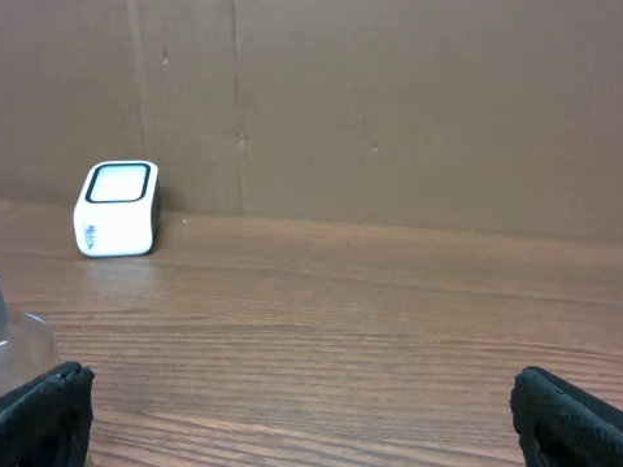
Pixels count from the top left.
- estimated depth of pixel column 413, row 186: 0.60 m.
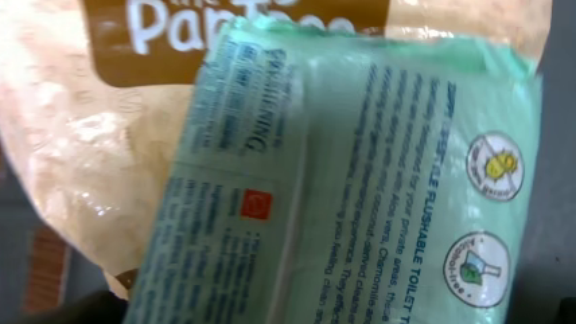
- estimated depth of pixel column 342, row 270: 0.08 m.
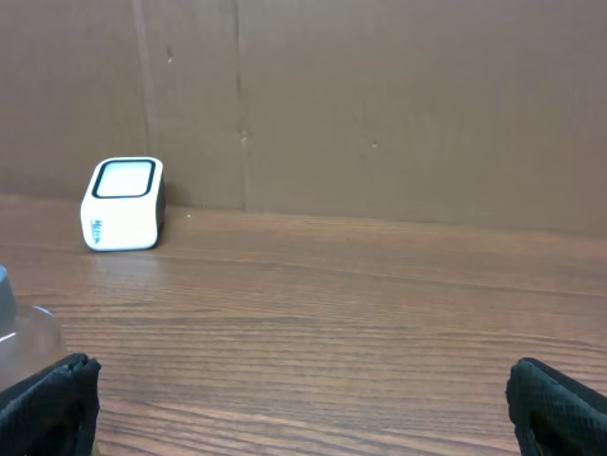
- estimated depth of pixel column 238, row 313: 0.41 m.
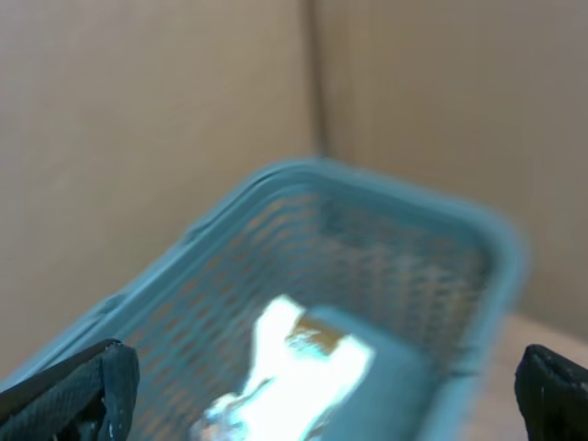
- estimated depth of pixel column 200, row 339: 0.46 m.
